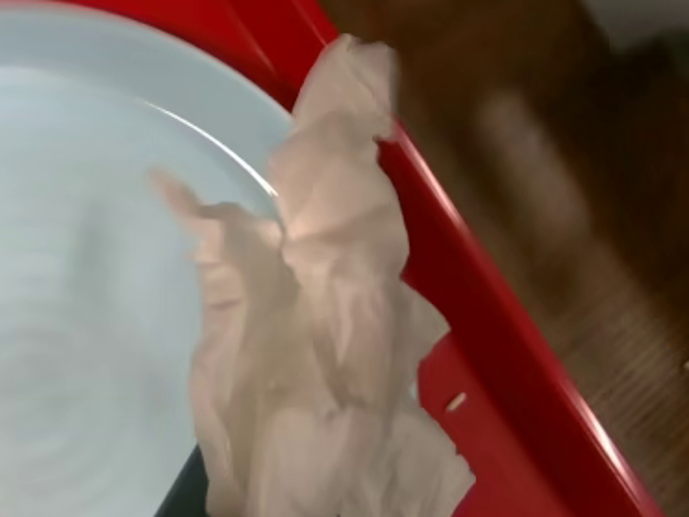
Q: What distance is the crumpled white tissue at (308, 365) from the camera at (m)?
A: About 0.078 m.
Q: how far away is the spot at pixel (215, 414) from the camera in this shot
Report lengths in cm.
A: About 7.9 cm.
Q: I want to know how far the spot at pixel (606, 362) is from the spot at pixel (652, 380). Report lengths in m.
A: About 0.016 m.
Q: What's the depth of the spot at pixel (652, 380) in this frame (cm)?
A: About 19.4 cm.
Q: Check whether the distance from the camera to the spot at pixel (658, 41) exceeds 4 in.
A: Yes.
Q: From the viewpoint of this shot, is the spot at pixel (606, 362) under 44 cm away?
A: Yes.
